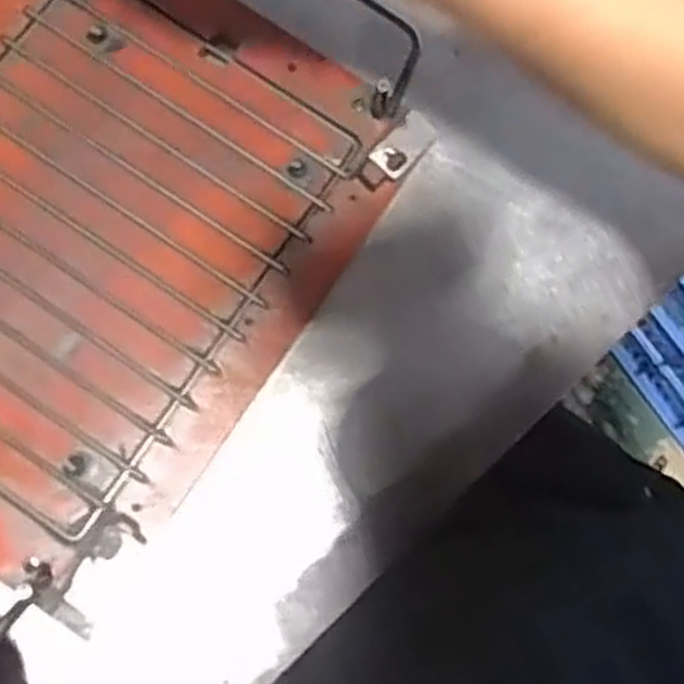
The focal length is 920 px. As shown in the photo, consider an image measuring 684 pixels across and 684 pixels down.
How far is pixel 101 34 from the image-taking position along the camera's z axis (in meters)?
0.48

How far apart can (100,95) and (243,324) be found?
0.14m

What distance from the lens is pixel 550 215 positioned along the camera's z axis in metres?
0.49

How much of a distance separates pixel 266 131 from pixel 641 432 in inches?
33.32

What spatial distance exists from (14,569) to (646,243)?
36.2 cm

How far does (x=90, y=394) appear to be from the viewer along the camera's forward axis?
0.46 metres

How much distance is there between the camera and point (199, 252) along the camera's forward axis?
0.47 meters

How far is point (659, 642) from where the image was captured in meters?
0.29

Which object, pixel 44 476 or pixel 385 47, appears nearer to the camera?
pixel 44 476

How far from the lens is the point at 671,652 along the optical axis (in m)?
0.28

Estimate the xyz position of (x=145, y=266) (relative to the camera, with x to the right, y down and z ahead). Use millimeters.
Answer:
(-99, -40, 468)

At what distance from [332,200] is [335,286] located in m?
0.04

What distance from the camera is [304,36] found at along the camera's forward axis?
0.51 metres

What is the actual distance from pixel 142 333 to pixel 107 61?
5.85 inches

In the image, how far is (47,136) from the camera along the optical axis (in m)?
0.47

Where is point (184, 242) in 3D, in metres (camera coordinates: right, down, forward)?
(-0.081, -0.053, 0.471)

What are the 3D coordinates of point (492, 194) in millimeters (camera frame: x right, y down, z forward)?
(82, -82, 493)

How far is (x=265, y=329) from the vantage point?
0.47 meters

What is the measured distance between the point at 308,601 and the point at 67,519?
0.12 meters
